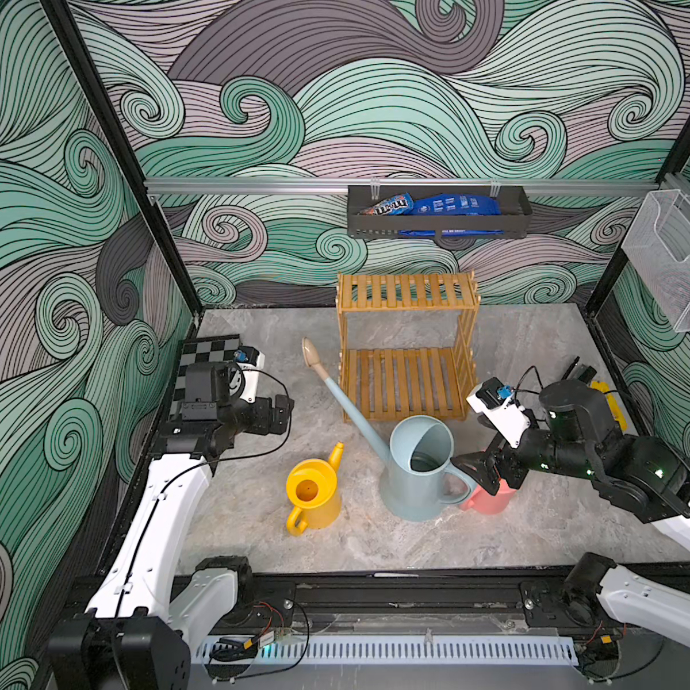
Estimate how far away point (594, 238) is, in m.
1.101
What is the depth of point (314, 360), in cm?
78.8
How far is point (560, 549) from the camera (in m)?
0.812
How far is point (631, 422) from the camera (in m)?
0.992
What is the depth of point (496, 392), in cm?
55.3
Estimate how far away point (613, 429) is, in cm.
48.5
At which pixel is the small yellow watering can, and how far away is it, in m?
(314, 497), 0.759 m
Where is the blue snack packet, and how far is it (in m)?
(487, 204), 0.940 m
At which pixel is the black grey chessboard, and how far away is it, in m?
(221, 349), 1.088 m
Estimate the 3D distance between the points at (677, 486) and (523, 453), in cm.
17.0
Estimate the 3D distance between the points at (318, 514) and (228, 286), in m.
0.724
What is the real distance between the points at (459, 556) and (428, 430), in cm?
27.9
